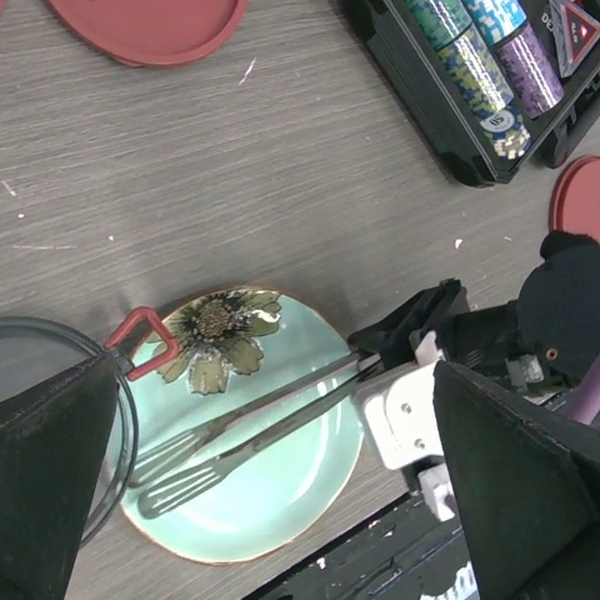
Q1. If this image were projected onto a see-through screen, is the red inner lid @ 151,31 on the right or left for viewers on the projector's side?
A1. left

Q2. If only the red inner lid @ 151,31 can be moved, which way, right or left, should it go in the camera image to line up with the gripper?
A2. right

